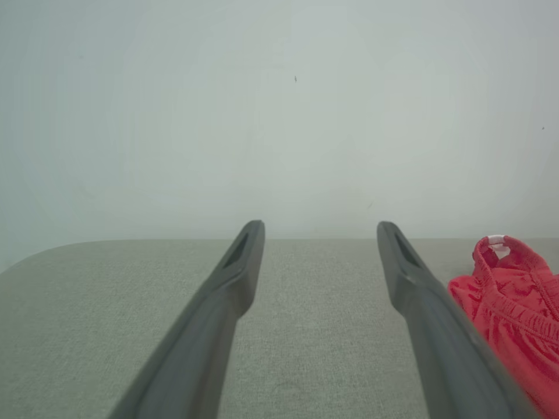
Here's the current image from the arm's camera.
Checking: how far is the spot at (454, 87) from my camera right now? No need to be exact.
Around 52 centimeters.

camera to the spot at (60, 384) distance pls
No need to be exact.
Around 23 centimeters.

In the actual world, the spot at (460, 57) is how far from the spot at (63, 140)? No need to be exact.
Around 76 centimeters.

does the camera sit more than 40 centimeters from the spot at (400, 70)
Yes.

